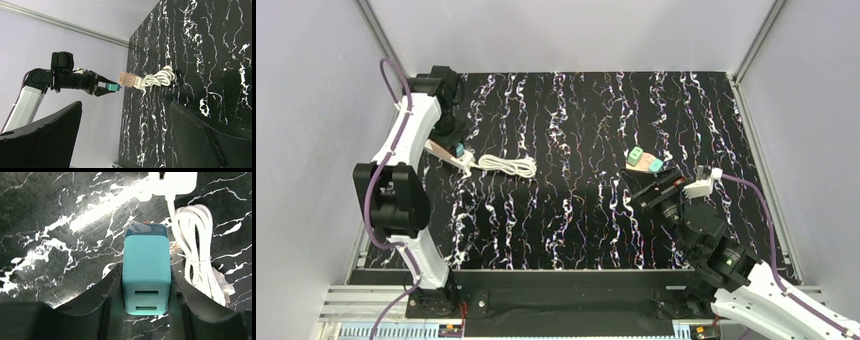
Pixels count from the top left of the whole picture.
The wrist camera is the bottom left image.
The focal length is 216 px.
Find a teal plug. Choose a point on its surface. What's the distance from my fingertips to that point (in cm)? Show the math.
Where the fingertips would meet: at (147, 271), depth ≈ 14.9 cm
Teal plug: at (145, 274), depth ≈ 11.5 cm
Forward = object depth - fingertip depth = 11.5 - 14.9 = -3.4 cm
Right of the fingertips ≈ 0.0 cm
Down from the fingertips ≈ -0.3 cm
Total distance = √(forward² + right² + down²) = √((-3.4)² + 0.0² + (-0.3)²) = 3.4 cm
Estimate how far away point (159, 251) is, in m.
0.123
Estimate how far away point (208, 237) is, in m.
0.260
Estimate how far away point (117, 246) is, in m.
0.294
